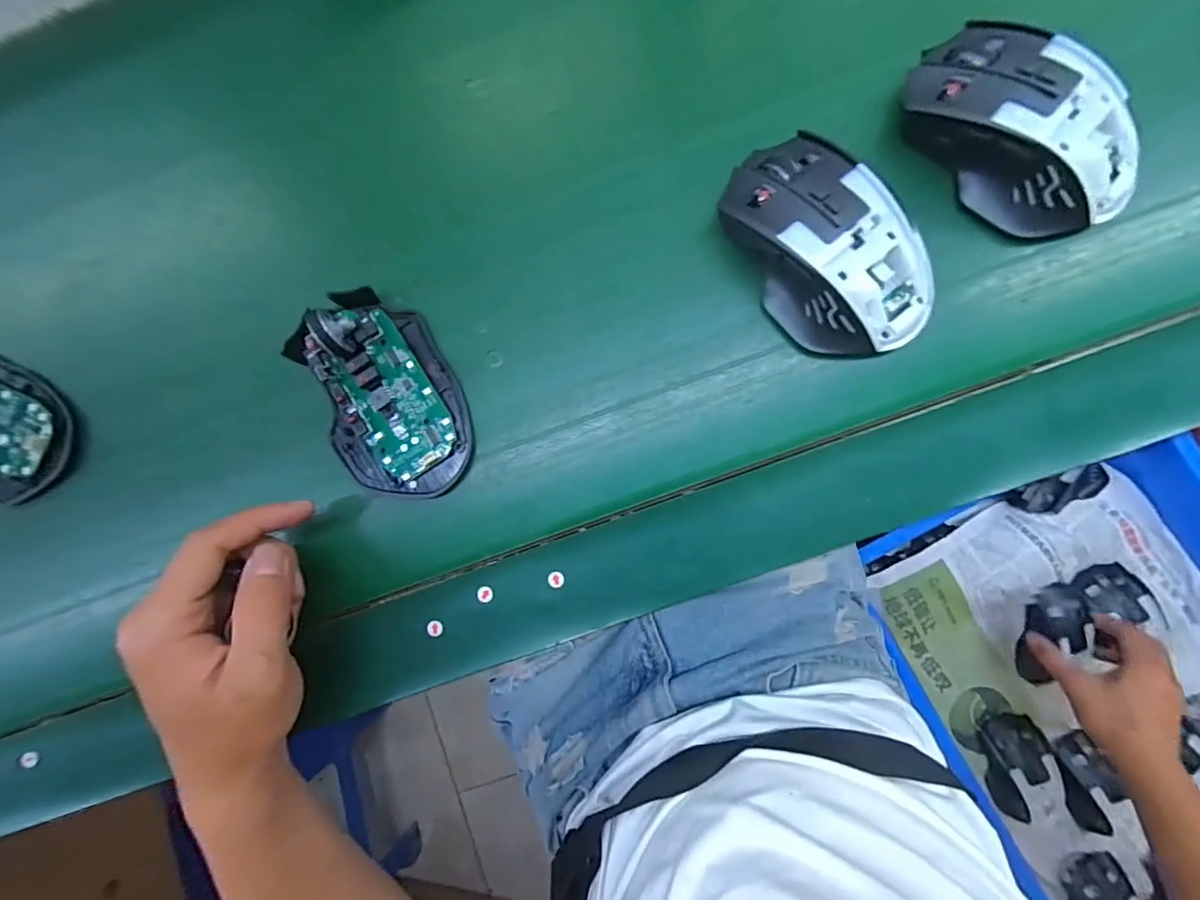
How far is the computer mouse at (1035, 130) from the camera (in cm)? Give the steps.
Edges: (901, 133), (1138, 133)
Real size ≈ 11.3 cm
Size in the image = 1138 - 901 = 237 px
Focal length ≈ 510 px
Distance = focal length * real size / size in the image = 510 * 11.3 / 237 = 24.3 cm
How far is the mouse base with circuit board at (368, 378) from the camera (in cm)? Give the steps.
Edges: (328, 292), (437, 497)
Real size ≈ 12.1 cm
Size in the image = sqrt((437 - 328)^2 + (497 - 292)^2) = 232 px
Distance = focal length * real size / size in the image = 510 * 12.1 / 232 = 26.6 cm
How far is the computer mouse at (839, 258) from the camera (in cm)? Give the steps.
Edges: (780, 142), (885, 353)
Real size ≈ 11.5 cm
Size in the image = sqrt((885 - 780)^2 + (353 - 142)^2) = 236 px
Distance = focal length * real size / size in the image = 510 * 11.5 / 236 = 24.9 cm
